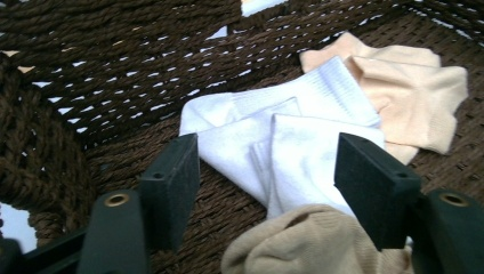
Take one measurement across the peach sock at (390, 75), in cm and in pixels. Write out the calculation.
Actual span ≈ 13.1 cm
Edge pixels: (345, 33), (454, 135)
Span in pixels = √((454 − 345)² + (135 − 33)²) = 149 px
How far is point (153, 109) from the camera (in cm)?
20.5
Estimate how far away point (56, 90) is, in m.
0.15
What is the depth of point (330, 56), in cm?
23.4
